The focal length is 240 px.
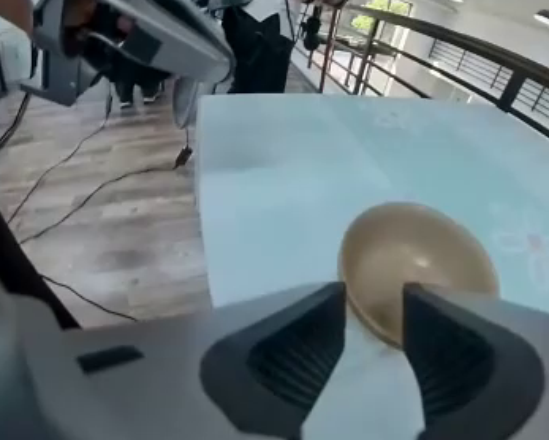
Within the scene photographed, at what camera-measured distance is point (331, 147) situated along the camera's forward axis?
0.326 meters

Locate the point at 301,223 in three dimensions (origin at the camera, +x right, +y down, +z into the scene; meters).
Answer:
(0.025, 0.004, 0.237)

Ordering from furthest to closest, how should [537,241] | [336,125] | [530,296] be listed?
[336,125], [537,241], [530,296]

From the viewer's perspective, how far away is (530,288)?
16.5 cm

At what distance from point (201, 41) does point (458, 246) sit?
252 millimetres

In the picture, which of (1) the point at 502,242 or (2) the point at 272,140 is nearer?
(1) the point at 502,242

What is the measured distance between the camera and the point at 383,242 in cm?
18.1

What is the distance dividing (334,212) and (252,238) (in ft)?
0.282

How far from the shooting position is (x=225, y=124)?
349 mm

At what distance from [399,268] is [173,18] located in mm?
254

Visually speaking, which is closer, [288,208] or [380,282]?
[380,282]

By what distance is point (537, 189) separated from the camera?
0.877ft

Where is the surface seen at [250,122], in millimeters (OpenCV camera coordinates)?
(-42, -144, 358)

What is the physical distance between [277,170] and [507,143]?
1.872 ft

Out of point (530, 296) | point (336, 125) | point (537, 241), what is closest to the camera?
point (530, 296)

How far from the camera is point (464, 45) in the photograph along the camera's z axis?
68.6 centimetres

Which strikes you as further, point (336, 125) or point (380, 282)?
point (336, 125)

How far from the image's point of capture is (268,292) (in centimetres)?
19.5

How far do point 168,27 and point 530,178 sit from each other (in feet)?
1.958

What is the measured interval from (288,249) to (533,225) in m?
0.347

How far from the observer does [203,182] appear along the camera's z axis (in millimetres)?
270

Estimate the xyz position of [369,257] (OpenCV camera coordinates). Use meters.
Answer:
(0.071, 0.031, 0.178)

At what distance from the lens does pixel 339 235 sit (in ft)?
0.752
